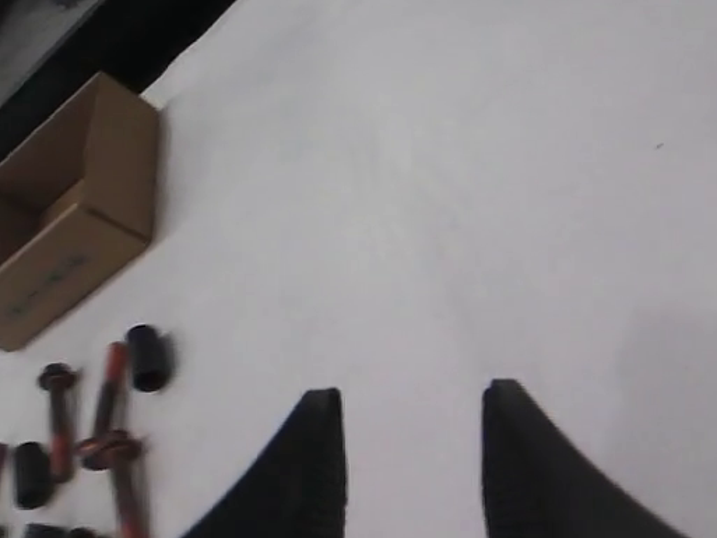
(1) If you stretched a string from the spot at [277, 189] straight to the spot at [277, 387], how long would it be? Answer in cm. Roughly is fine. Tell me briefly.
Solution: roughly 12 cm
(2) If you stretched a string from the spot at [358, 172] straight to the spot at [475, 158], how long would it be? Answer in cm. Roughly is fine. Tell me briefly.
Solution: roughly 7 cm
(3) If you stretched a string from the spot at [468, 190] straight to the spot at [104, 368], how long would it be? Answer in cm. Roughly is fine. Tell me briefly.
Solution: roughly 26 cm
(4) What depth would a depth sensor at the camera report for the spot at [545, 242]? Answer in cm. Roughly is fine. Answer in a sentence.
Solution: The spot at [545, 242] sits about 25 cm away.
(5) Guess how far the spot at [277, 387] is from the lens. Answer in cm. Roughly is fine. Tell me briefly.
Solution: Around 31 cm.
